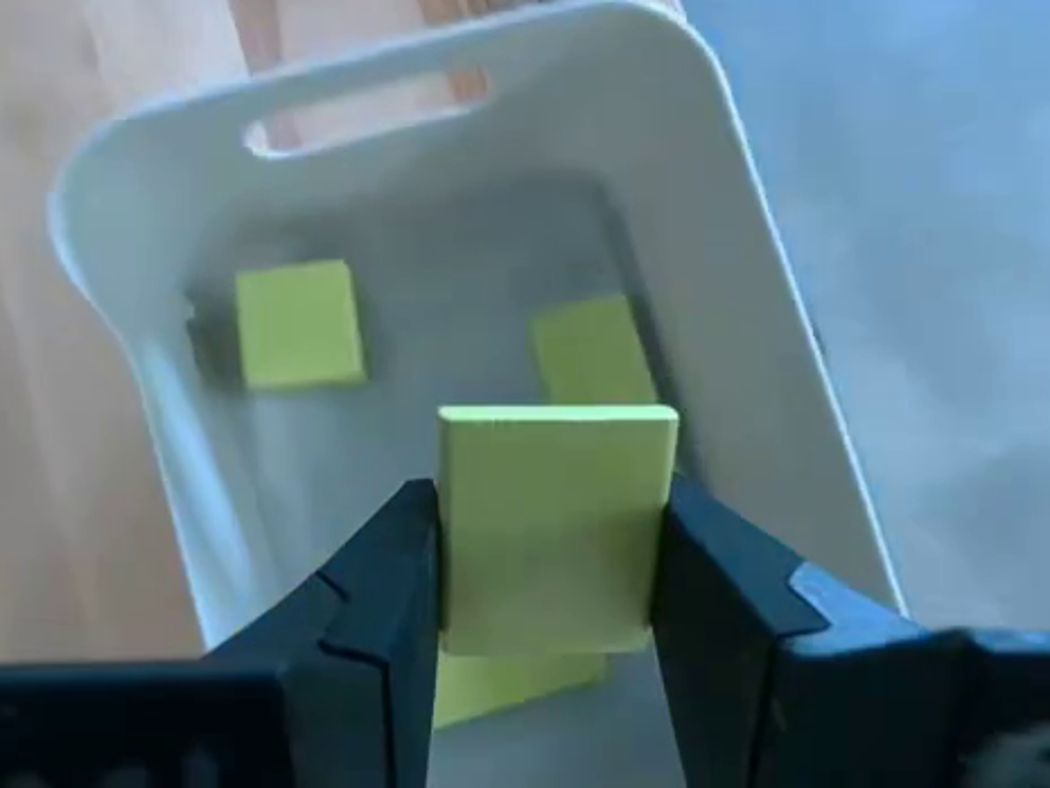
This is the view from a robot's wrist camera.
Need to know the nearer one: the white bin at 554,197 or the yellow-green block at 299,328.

the yellow-green block

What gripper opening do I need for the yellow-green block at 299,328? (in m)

0.029 m

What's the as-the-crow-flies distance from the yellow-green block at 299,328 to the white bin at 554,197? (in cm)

9.0 cm

